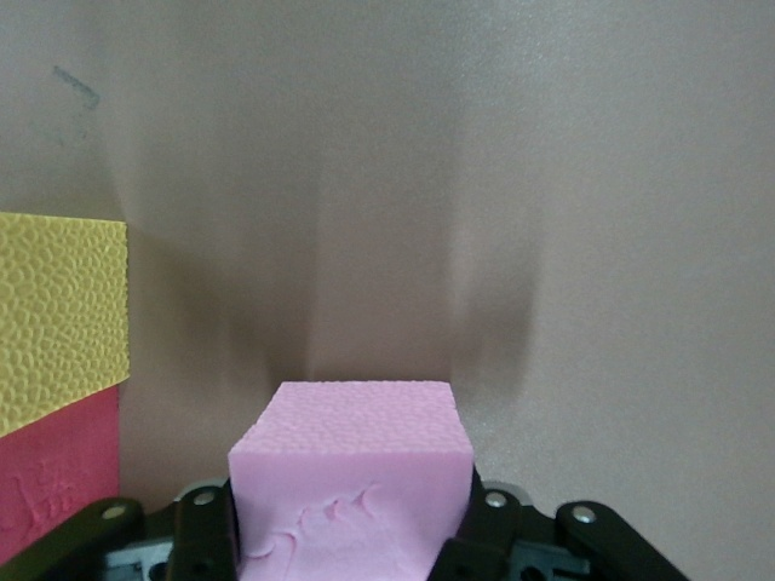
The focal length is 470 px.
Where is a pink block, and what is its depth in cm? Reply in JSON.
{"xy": [351, 472], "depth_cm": 11.3}
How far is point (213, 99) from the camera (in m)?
0.167
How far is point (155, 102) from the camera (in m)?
0.168
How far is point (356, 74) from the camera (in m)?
0.162
